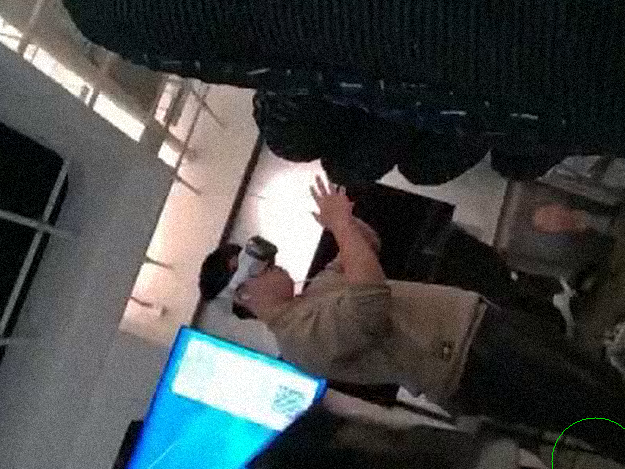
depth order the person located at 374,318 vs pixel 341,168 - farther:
the person located at 374,318
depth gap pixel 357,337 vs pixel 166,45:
118.9 centimetres
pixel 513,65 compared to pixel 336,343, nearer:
pixel 513,65
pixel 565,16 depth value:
7.0 centimetres
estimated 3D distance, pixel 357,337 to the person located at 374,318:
5.2 centimetres
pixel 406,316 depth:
128.8 centimetres
